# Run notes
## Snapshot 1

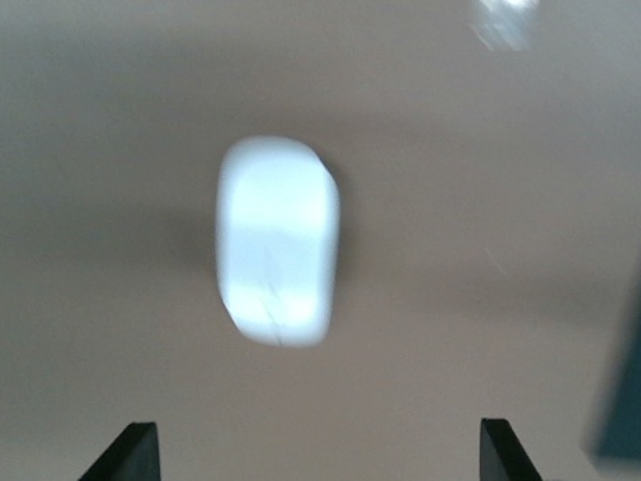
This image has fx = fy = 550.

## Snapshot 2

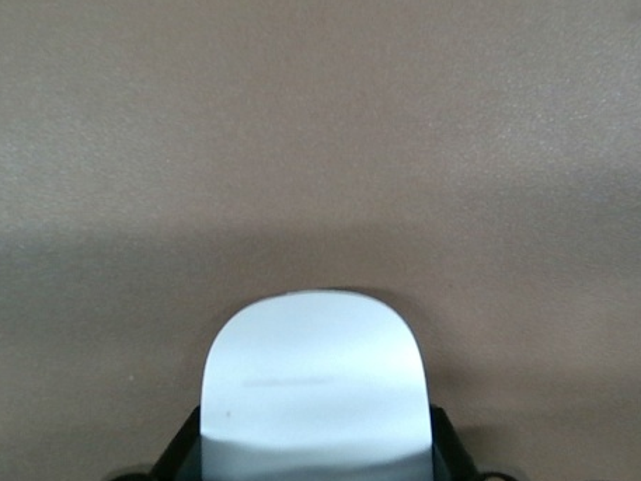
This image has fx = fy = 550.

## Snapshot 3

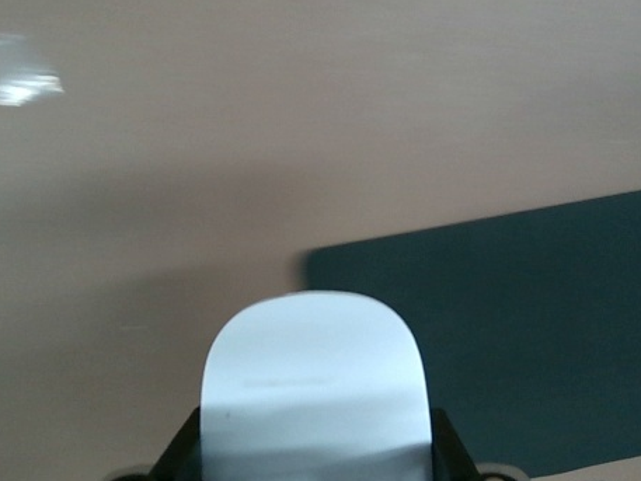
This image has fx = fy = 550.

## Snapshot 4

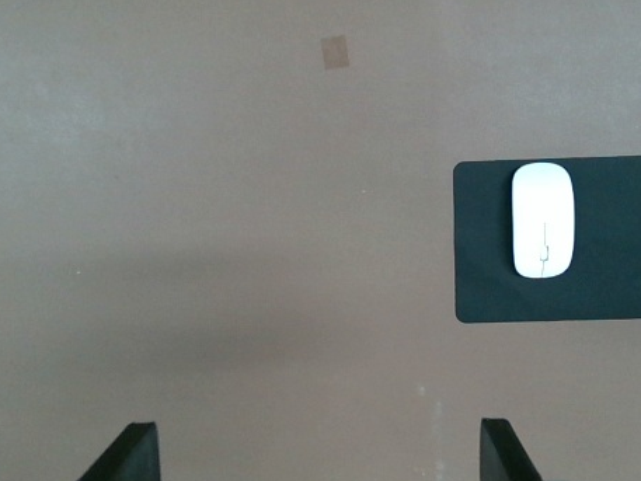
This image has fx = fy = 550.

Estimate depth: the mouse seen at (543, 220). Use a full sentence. The mouse seen at (543, 220) is at a depth of 51.3 centimeters.
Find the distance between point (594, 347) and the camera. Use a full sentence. Point (594, 347) is at a depth of 53.9 centimeters.
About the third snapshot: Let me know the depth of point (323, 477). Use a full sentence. The camera sees point (323, 477) at a depth of 13.5 centimeters.
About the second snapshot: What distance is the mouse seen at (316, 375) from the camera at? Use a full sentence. From the look of it, the mouse seen at (316, 375) is 14.0 centimeters from the camera.
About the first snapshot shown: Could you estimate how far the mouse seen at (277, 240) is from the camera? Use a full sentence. The distance from the camera to the mouse seen at (277, 240) is 31.1 centimeters.
